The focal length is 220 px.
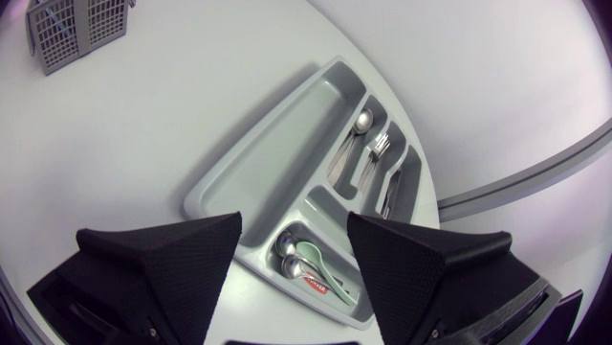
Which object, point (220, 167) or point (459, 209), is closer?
point (220, 167)

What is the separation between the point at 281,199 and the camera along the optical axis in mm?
248

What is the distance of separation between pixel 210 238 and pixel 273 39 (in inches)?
15.46

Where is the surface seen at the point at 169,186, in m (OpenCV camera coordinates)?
(-0.130, 0.025, 0.194)

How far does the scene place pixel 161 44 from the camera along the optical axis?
9.19 inches

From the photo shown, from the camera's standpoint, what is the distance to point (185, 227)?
0.217ft

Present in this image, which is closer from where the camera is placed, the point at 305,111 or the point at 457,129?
the point at 305,111

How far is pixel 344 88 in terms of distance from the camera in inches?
15.56

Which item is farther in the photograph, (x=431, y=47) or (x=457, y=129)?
(x=457, y=129)

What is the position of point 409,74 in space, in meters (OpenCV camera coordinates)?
(0.345, -0.267, 0.565)

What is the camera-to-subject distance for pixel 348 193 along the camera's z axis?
28.4cm

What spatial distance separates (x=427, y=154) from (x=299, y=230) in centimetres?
68.2

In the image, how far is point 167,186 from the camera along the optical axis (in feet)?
0.63

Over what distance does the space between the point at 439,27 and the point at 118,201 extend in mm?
750

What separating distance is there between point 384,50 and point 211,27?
49.6 centimetres

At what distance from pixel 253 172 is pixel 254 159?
1.6cm

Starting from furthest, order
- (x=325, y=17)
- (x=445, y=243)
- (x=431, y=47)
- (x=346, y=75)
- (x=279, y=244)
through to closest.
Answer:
(x=325, y=17) → (x=431, y=47) → (x=346, y=75) → (x=279, y=244) → (x=445, y=243)

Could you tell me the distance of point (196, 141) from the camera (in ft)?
0.74

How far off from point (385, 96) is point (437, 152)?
1.082 ft

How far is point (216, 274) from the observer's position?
7.9cm

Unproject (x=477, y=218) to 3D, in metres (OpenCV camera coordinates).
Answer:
(0.746, 0.238, 0.646)

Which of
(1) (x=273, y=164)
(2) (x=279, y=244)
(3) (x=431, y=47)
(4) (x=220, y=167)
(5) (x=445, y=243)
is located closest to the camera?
(5) (x=445, y=243)

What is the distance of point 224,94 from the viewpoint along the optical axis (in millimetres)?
268
